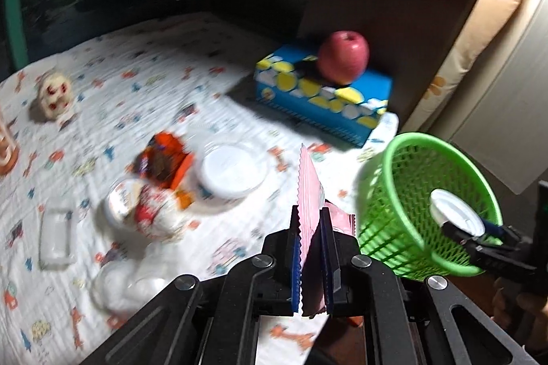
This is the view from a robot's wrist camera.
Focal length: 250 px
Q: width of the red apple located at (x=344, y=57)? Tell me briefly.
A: Best guess: 8.1cm.
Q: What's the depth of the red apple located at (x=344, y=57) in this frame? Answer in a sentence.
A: It's roughly 35.0cm from the lens.
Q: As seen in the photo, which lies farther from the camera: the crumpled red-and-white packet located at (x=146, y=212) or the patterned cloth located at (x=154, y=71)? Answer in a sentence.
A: I'd go with the patterned cloth.
